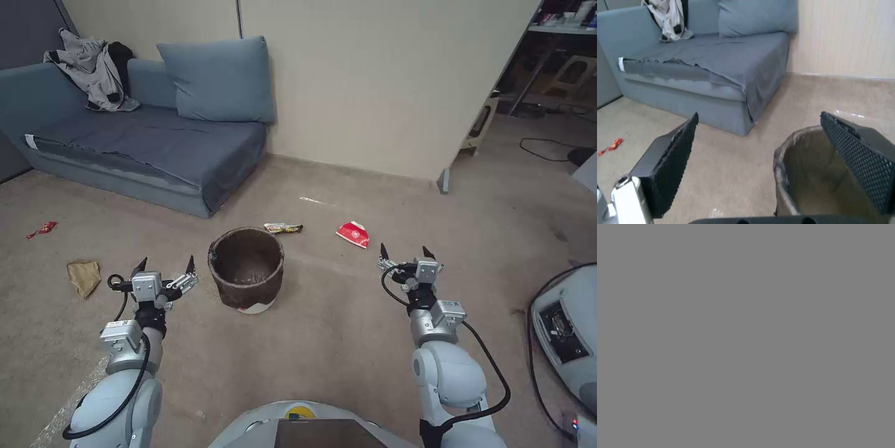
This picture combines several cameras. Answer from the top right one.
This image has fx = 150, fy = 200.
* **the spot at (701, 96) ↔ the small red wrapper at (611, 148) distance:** 58.9 cm
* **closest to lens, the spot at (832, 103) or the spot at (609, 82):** The spot at (832, 103)
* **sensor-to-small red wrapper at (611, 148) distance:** 89.6 cm
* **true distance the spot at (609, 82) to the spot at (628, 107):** 28.2 cm
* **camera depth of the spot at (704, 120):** 100.5 cm
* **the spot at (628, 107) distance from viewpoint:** 127.8 cm
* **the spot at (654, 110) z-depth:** 119.0 cm
